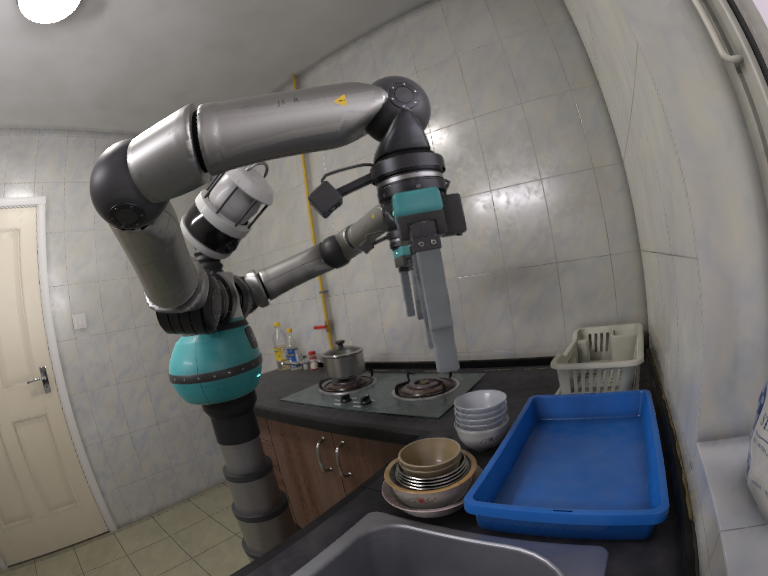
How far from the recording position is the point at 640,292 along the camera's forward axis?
3.489 feet

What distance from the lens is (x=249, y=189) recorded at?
63.8 cm

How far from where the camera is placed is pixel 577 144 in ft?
3.700

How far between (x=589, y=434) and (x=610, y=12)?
850 millimetres

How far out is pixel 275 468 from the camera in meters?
1.427

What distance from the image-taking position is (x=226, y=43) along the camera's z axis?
4.551 ft

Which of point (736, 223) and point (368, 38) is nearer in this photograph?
point (736, 223)

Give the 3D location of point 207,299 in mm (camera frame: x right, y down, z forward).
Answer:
(-270, 18, 515)

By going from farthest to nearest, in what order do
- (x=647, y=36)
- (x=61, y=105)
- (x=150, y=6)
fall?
(x=61, y=105), (x=150, y=6), (x=647, y=36)

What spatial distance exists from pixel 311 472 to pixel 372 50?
1935 millimetres

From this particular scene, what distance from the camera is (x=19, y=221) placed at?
1.307m

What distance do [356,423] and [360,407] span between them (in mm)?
123

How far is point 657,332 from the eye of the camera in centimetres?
82.2

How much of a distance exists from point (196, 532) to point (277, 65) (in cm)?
266.2

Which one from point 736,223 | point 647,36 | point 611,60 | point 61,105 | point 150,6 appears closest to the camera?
point 736,223

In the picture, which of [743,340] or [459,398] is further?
[459,398]

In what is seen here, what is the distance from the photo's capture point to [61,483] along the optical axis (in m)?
1.297

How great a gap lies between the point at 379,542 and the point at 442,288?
0.511 m

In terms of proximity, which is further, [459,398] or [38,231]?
[38,231]

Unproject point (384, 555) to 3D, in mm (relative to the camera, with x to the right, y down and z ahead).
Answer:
(1, 474, 529)

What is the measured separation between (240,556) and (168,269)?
175.0cm

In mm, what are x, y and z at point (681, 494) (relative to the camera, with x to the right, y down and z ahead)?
(446, 310, 357)

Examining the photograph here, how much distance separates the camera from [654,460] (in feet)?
1.447
